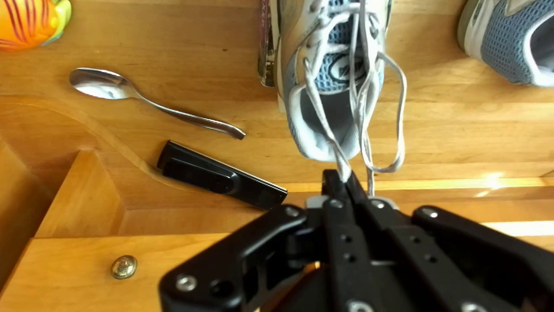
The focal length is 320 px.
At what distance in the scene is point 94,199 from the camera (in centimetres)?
41.7

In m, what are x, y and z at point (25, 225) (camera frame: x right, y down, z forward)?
(-0.345, 0.093, 0.432)

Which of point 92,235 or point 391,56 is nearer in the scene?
point 391,56

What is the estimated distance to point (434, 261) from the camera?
8.8 cm

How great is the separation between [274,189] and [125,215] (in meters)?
0.244

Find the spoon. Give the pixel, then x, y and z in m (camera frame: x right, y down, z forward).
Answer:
[173, 112], at (-0.131, -0.055, 0.392)

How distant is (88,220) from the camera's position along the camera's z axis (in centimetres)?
39.8

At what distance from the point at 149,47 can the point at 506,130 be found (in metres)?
0.492

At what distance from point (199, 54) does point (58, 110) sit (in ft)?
0.603

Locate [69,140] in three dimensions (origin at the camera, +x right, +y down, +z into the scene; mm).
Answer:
(-267, -22, 405)

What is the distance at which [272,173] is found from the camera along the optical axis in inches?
19.65

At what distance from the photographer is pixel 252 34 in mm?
336

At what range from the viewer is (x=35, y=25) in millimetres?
268

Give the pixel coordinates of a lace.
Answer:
(342, 167)

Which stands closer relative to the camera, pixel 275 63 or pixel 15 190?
pixel 275 63

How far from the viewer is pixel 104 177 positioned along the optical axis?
44.5 centimetres

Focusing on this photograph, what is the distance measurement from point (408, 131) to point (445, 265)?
398 mm

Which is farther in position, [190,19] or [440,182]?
[440,182]

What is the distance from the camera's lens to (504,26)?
0.931ft
